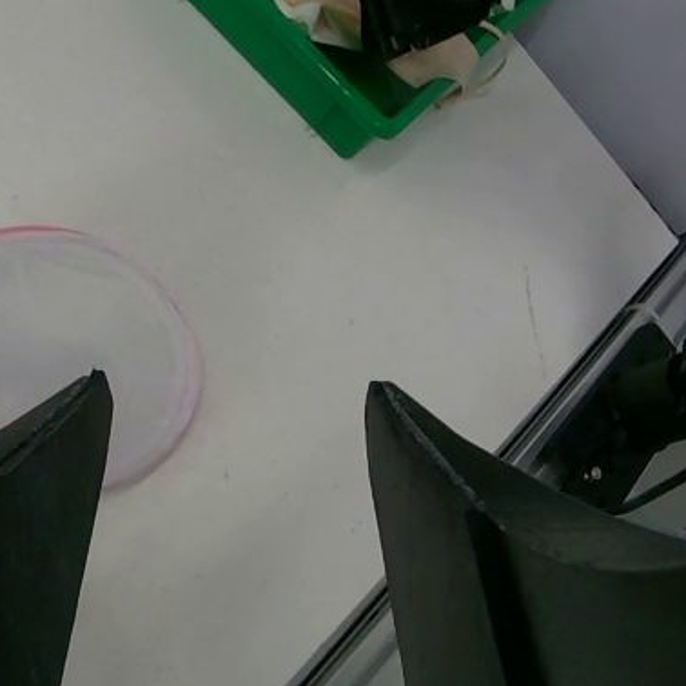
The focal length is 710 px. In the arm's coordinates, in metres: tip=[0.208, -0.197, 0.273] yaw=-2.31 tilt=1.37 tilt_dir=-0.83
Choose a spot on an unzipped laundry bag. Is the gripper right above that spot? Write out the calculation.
Unzipped laundry bag: at (49, 322)
Going straight down, the gripper lands at: (42, 551)
Offset right in the image ~ -0.015 m
Offset up in the image ~ 0.125 m
Image right, in the arm's axes = (cos(yaw), sin(yaw)) = (cos(-2.31), sin(-2.31)) = (-0.674, -0.739)
Image up, in the arm's axes = (-sin(yaw), cos(yaw)) = (0.739, -0.674)
Move = offset right * image right + offset up * image up = -0.015 * (-0.674, -0.739) + 0.125 * (0.739, -0.674) = (0.102, -0.073) m
New position = tip + move = (0.208, -0.197) + (0.102, -0.073) = (0.310, -0.270) m
Length of the move = sqrt(0.102**2 + (-0.073)**2) = 0.125 m
Lined up (within 0.02 m)? 0.125 >= 0.02, so no
